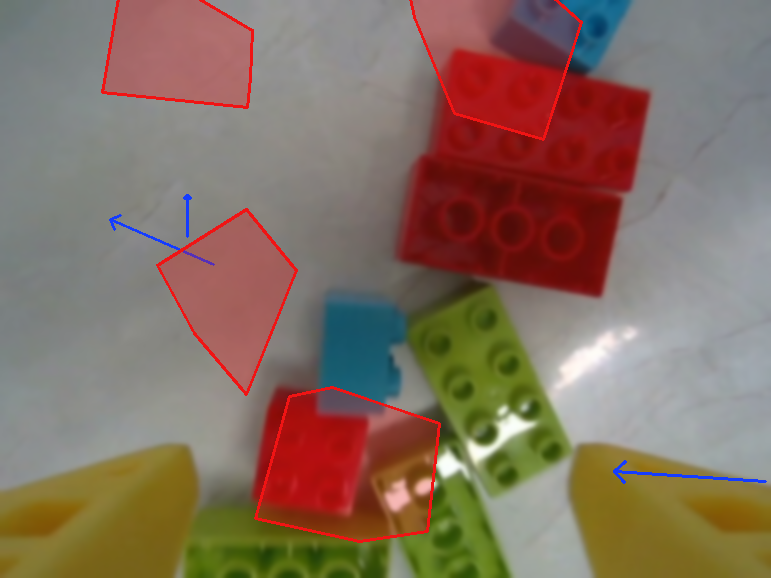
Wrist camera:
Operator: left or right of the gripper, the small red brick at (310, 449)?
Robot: left
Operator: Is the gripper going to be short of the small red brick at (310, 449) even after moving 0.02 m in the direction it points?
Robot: yes
